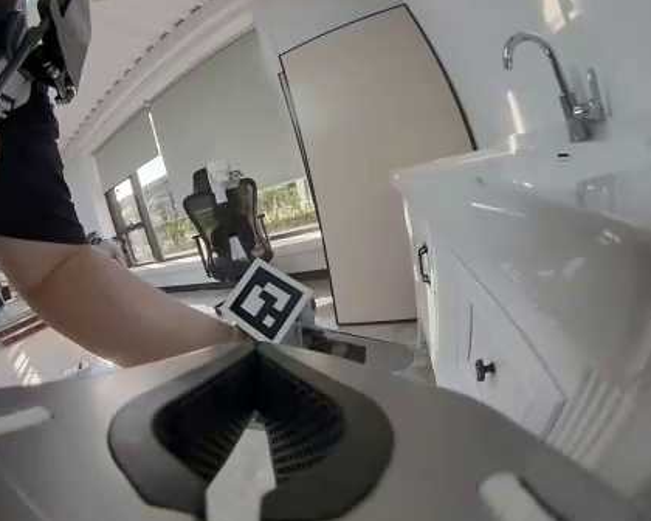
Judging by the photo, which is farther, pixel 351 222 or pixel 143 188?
pixel 143 188

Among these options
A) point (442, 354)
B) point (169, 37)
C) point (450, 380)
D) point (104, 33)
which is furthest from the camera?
point (169, 37)

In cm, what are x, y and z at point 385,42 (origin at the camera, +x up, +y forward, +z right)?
(127.2, 109.2, 45.4)

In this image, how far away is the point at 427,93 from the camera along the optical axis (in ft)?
3.658

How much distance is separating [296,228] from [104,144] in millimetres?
3559

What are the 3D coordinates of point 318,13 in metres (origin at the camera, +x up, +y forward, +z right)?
(2.047, 1.360, 0.099)

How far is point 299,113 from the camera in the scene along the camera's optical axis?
51.17 inches

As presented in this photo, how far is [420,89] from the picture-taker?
1.117 metres

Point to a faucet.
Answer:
(561, 84)

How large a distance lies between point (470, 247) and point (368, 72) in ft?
4.338

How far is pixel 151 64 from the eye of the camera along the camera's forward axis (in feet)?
5.146

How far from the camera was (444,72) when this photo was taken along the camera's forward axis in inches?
41.70

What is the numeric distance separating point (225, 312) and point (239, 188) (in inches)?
56.86

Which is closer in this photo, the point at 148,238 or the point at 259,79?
the point at 259,79

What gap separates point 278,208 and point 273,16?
75.58 inches

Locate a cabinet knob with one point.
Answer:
[479, 369]

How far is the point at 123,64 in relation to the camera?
143.6 cm

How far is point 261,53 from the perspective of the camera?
1709 mm

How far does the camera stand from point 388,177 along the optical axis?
1.274 m
